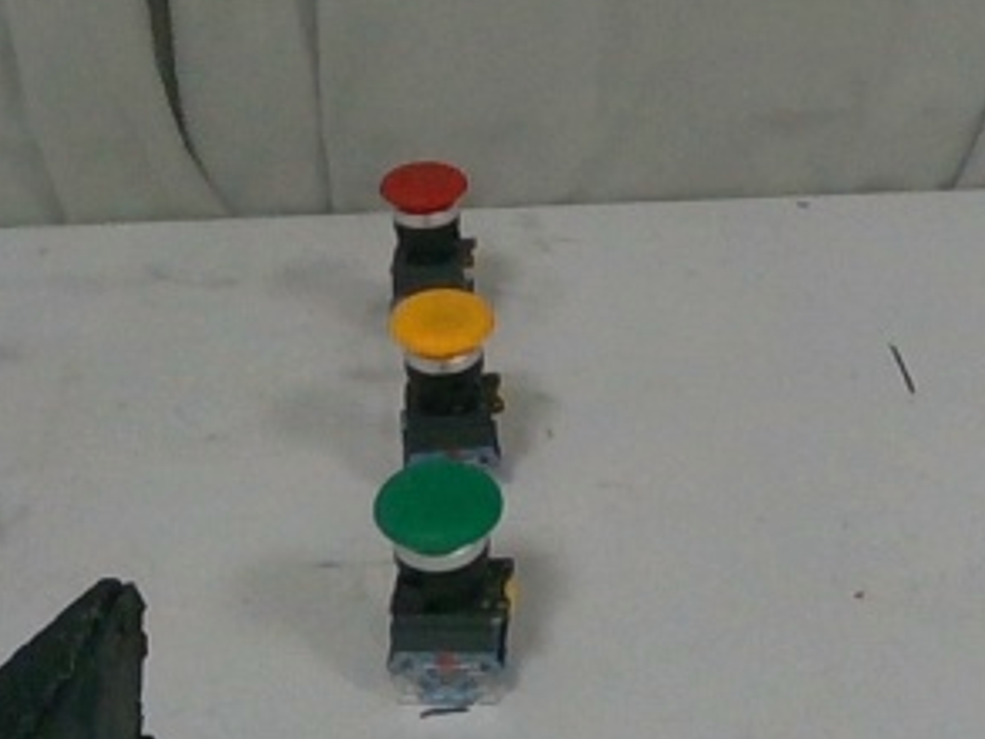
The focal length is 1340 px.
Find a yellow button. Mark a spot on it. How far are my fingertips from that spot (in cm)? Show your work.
Where the fingertips would meet: pixel (635, 586), depth ≈ 10.0 cm
Yellow button: pixel (442, 327), depth ≈ 48.3 cm
Forward = object depth - fingertip depth = 48.3 - 10.0 = 38.3 cm
Right of the fingertips ≈ -4.0 cm
Down from the fingertips ≈ -0.7 cm
Total distance = √(forward² + right² + down²) = √(38.3² + (-4.0)² + (-0.7)²) = 38.5 cm
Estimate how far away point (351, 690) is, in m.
0.434
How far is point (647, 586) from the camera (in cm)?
47.2
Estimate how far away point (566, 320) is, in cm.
62.4
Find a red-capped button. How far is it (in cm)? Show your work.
Pixel: (418, 186)
Opposite edges: (381, 188), (465, 188)
Size in the image = 465 - 381 = 84 px
Actual size ≈ 3.6 cm
Distance = focal length · actual size / size in the image = 1340 · 3.6 / 84 = 57.4 cm
